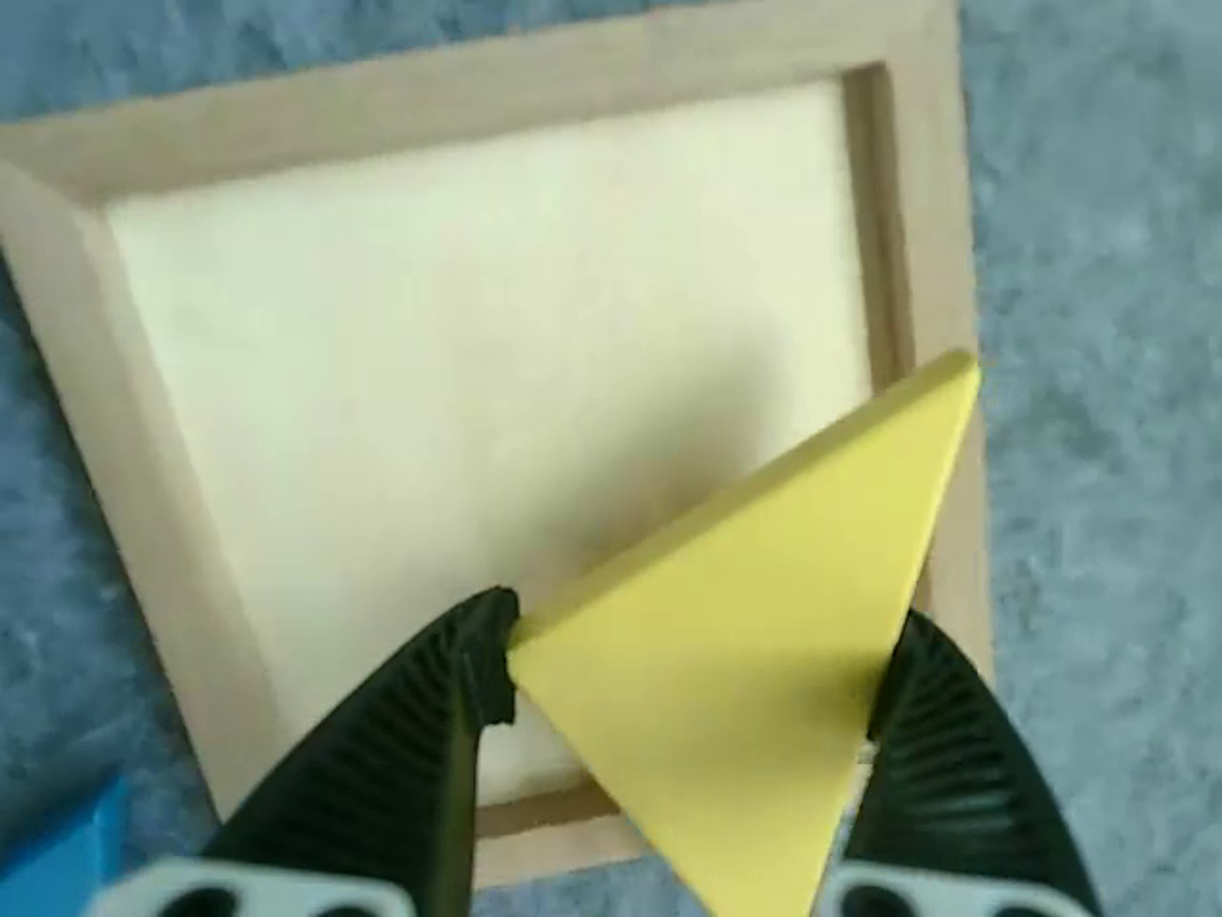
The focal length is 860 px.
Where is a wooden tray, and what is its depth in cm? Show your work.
Position in the image: (405, 333)
Edges: (90, 473), (972, 317)
Apparent span = √((972 - 90)² + (473 - 317)²) = 896 px
Real span ≈ 12.3 cm
Depth = focal length · real span / apparent span = 860 · 12.3 / 896 = 11.8 cm
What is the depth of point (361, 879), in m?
0.075
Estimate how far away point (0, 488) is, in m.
0.122
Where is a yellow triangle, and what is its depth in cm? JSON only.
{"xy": [711, 667], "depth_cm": 10.8}
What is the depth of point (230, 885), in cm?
7.1
